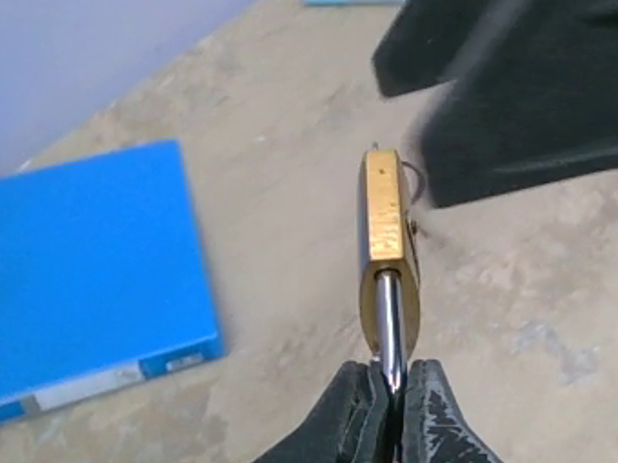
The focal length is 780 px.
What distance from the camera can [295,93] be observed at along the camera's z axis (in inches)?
27.17

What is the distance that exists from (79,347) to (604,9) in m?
0.446

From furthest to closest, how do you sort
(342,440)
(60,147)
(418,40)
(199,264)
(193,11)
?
1. (193,11)
2. (60,147)
3. (199,264)
4. (418,40)
5. (342,440)

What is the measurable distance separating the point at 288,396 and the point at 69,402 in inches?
5.13

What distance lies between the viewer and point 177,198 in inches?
23.59

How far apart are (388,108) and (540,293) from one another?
228 mm

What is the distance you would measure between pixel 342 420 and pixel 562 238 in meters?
0.462

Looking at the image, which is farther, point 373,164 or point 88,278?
point 88,278

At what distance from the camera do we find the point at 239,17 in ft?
2.575

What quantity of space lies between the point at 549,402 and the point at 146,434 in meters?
0.239

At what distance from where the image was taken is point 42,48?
2.126ft

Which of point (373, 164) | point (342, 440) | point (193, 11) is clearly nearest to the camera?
point (342, 440)

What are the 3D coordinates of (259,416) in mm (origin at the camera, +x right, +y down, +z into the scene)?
(-28, 110, 473)

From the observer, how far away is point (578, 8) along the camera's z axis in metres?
0.109

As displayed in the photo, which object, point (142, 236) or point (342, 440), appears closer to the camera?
point (342, 440)

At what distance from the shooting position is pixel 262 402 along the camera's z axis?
47.9 centimetres

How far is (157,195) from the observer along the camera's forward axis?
60.7cm

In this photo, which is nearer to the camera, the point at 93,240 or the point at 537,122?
the point at 537,122

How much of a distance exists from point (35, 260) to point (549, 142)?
50.6cm

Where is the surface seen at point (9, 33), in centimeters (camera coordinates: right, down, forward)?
(-21.6, -14.6, 62.2)

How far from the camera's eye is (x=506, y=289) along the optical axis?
51.2cm

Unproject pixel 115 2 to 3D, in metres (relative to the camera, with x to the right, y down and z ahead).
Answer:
(-0.156, -0.189, 0.683)

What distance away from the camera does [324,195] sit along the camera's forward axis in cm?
59.8
